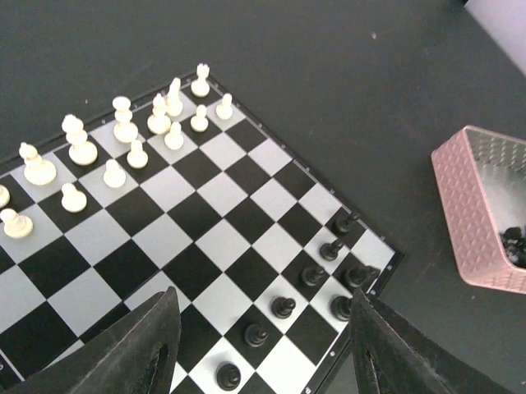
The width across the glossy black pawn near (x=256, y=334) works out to 1.5 cm.
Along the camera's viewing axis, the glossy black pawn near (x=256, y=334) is 21.6 cm out.
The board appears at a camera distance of 26.2 cm.
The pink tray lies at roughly 41.5 cm from the camera.
